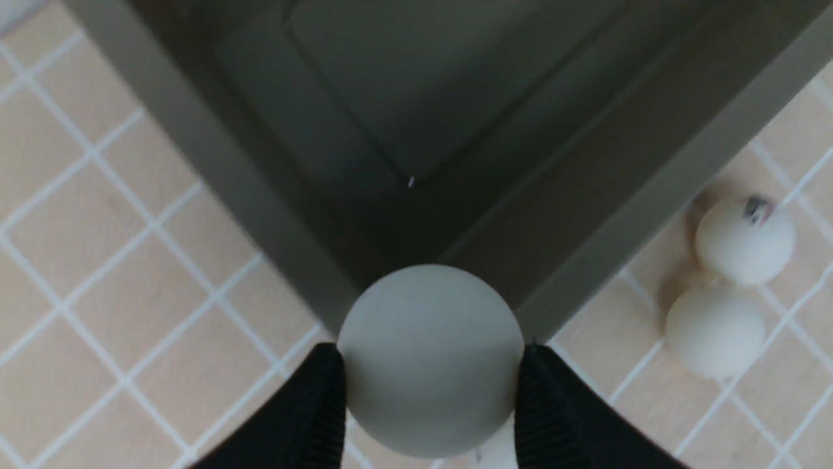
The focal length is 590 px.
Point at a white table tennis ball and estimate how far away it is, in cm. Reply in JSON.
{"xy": [744, 240], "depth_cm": 25.7}
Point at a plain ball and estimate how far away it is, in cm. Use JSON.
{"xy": [429, 336], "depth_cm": 11.0}
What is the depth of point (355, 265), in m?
0.22
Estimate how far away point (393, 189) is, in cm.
27.2
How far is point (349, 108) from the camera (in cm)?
27.3
